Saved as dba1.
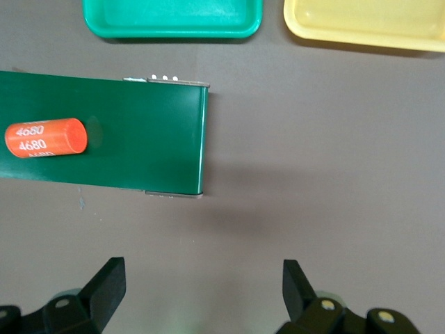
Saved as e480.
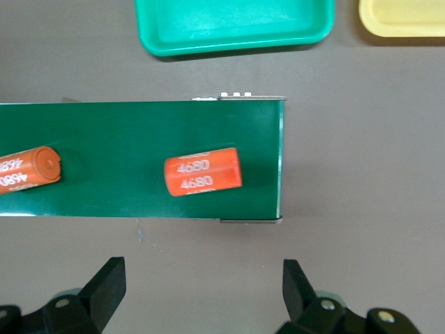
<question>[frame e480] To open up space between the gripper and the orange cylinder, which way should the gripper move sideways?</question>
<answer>Right</answer>
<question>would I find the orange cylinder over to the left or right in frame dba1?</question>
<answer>Left</answer>
